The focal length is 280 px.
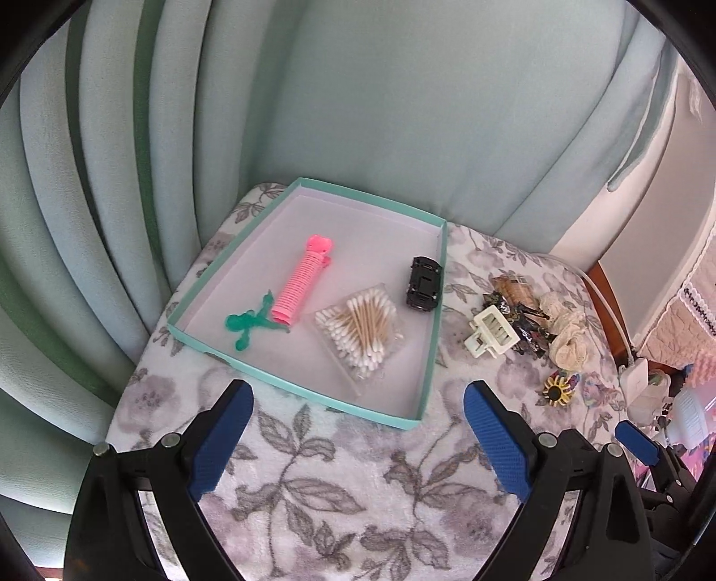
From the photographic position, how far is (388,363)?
246 millimetres

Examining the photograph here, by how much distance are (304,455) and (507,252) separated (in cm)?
41.7

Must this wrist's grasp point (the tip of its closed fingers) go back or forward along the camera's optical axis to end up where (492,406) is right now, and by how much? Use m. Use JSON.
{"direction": "back", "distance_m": 0.045}

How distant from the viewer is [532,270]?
15.33 inches

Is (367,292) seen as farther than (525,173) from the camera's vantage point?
No

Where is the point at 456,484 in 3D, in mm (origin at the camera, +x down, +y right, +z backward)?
(148, 83, -183)

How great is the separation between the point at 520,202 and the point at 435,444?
370 mm

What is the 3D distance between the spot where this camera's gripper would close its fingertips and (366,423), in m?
0.100

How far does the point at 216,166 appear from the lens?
0.821 ft

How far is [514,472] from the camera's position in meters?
0.061

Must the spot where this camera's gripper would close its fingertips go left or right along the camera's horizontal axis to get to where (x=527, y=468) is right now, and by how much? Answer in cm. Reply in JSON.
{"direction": "right", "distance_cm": 4.8}

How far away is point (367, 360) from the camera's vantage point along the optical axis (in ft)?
0.703

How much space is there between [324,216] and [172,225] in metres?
0.207

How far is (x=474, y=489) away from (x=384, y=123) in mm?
417

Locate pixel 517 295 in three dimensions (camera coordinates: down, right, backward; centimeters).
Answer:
(-1.4, 20.5, -30.8)

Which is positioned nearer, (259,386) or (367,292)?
(259,386)

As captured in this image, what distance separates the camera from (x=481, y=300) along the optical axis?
0.322 meters

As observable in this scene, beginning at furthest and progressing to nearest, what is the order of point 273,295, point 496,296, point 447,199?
point 447,199 → point 496,296 → point 273,295

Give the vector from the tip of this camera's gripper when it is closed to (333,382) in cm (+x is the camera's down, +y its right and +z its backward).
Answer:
(3.0, -1.9, -9.5)

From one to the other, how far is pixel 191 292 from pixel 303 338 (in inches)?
4.62

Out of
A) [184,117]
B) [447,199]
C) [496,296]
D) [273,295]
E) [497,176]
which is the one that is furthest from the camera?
[447,199]

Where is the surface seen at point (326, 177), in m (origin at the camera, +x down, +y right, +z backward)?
(-0.193, -0.045, -0.379)

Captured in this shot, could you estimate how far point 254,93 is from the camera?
0.877 ft

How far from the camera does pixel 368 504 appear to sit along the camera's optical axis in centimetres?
16.8

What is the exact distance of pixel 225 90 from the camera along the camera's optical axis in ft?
0.603
